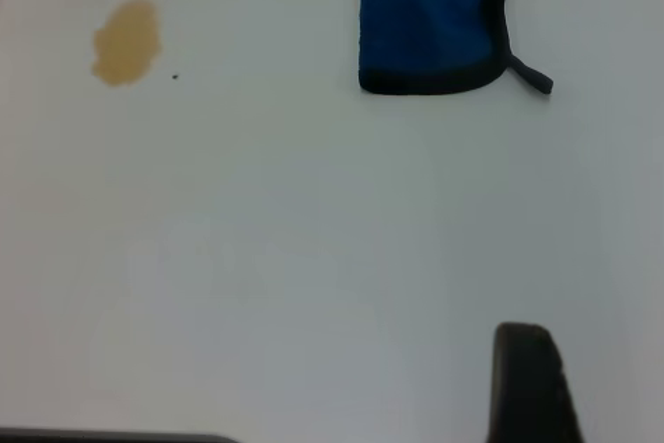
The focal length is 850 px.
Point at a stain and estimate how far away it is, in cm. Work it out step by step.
Position in the image: (126, 44)
Edge pixels: (94, 42), (160, 42)
Apparent size = 160 − 94 = 66 px
Physical size ≈ 4.8 cm
Depth = focal length × physical size ÷ apparent size = 850 × 4.8 ÷ 66 = 61.8 cm
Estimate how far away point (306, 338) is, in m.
0.49
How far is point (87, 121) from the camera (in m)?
0.58
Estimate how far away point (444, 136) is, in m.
0.56
